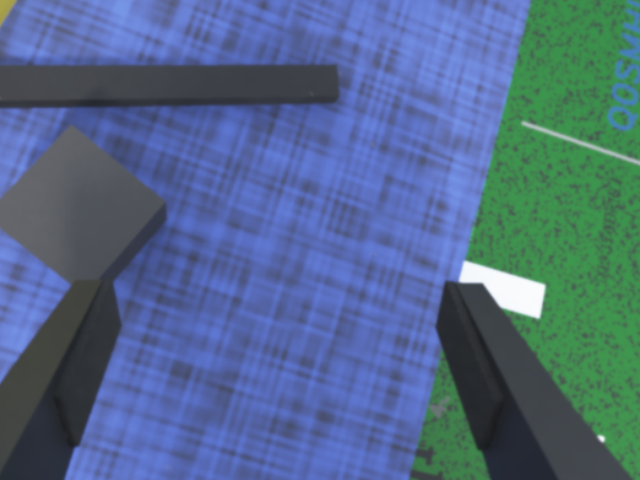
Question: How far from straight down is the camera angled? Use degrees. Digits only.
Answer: 16

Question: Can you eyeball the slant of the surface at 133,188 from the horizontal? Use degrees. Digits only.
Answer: 0

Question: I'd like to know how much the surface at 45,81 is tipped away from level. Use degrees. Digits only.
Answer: 0

